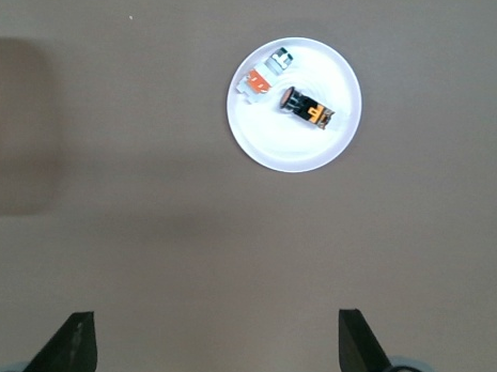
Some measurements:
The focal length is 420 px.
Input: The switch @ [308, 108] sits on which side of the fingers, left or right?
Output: right
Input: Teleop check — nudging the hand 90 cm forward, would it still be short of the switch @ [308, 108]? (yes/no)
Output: No.
